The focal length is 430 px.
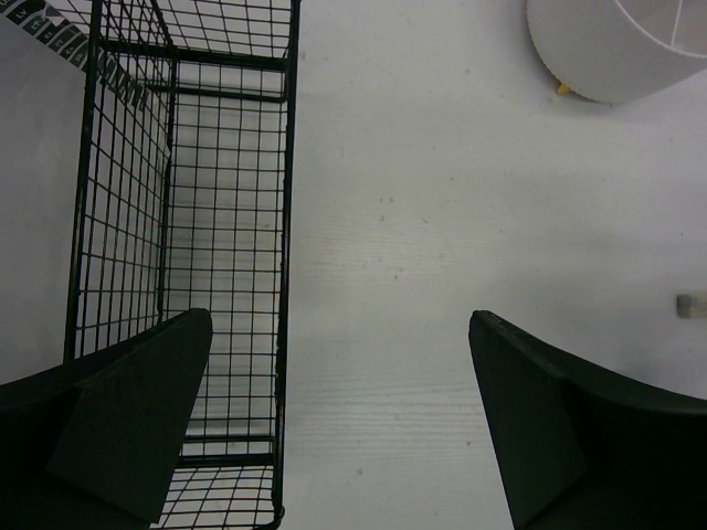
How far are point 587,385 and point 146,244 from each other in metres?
0.283

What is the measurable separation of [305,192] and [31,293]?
0.193 m

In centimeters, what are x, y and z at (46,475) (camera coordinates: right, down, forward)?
(-5.2, 3.5, 7.2)

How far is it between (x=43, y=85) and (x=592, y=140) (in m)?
0.417

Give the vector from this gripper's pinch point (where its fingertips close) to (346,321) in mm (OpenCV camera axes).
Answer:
(-2, 21, 165)

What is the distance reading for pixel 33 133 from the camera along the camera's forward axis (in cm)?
28.4

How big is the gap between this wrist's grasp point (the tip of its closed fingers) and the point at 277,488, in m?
0.101

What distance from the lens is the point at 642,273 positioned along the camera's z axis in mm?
362

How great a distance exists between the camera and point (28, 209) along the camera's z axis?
28.1 cm

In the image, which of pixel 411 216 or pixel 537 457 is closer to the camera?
pixel 537 457

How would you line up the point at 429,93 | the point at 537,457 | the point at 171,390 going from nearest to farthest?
1. the point at 537,457
2. the point at 171,390
3. the point at 429,93

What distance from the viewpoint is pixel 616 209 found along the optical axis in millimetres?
362

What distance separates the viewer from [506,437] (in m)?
0.114

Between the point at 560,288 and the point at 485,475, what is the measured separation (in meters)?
0.158

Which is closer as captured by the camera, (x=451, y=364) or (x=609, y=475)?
(x=609, y=475)

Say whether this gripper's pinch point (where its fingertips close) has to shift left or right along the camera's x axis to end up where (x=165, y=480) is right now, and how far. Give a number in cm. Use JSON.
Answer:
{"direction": "left", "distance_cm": 4.6}

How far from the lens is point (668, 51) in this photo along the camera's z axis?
0.271 meters

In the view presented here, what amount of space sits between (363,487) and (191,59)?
31.2cm

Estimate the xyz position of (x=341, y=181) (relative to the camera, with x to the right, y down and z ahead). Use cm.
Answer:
(-1.1, -6.6, 32.1)

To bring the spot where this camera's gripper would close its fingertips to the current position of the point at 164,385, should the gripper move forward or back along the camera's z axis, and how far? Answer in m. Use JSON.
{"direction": "back", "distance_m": 0.035}

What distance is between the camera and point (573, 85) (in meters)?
0.333

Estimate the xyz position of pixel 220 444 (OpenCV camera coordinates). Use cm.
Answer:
(-9.3, 11.9, 29.3)

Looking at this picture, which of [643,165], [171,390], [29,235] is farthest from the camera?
[643,165]

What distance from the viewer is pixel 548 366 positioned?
0.093 metres

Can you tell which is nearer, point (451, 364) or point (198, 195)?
point (198, 195)

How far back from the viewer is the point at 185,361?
0.129 metres

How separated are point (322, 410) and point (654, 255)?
1.008ft
